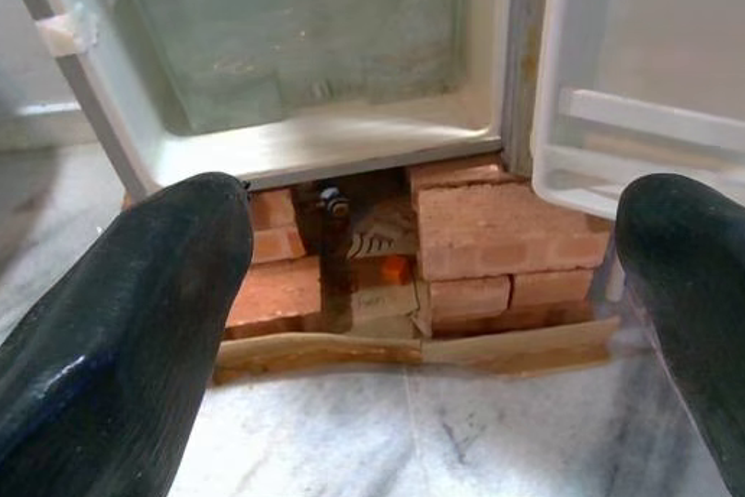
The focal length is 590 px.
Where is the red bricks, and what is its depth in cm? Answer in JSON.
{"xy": [493, 234], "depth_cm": 64.6}
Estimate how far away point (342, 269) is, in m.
0.85
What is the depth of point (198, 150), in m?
0.69
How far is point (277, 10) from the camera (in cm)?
63.2
